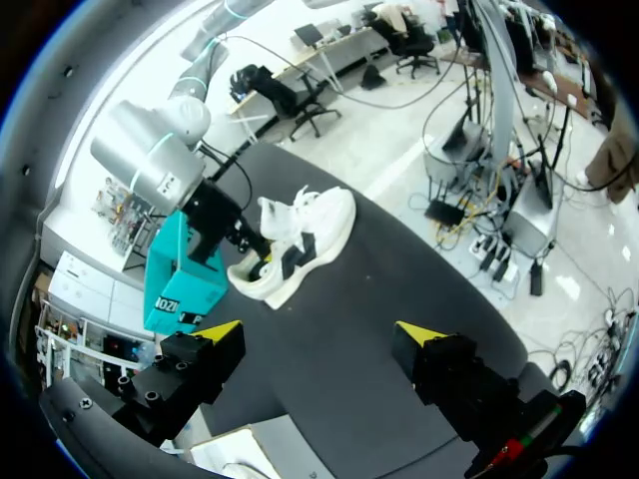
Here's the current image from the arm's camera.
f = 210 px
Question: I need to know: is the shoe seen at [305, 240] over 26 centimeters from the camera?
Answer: yep

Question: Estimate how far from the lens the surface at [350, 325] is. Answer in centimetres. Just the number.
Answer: 33.2

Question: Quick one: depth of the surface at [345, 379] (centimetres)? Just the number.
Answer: 29.2

